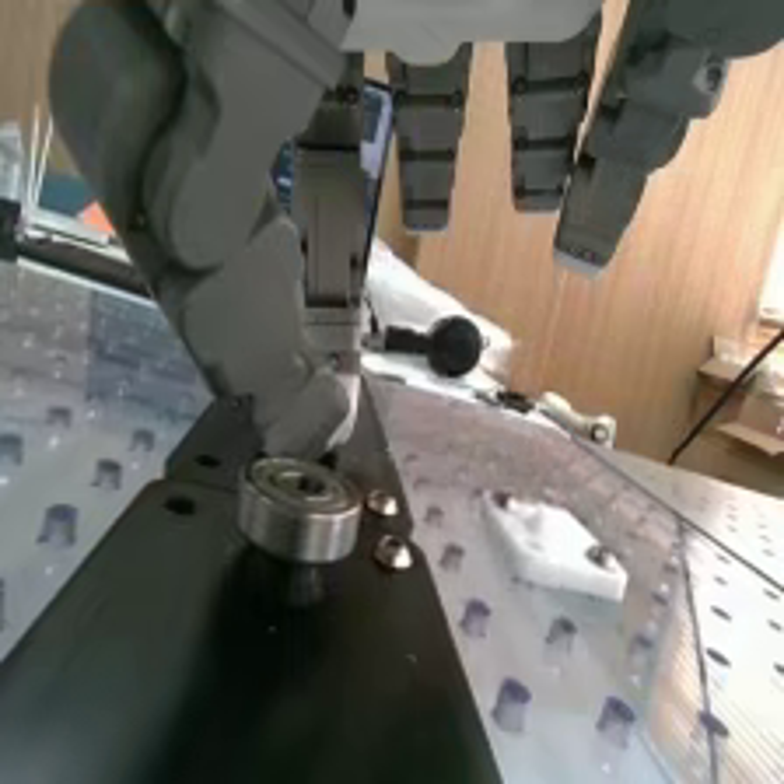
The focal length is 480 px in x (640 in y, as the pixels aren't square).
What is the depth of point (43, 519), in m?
0.103
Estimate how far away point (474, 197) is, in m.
2.557
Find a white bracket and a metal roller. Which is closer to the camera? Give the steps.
White bracket: at (554, 547), depth ~ 15.5 cm
Metal roller: at (302, 509), depth ~ 8.5 cm
Depths: 8.5 < 15.5
Answer: metal roller
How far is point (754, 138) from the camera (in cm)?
289.6
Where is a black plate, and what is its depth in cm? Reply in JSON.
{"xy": [351, 684], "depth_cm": 7.6}
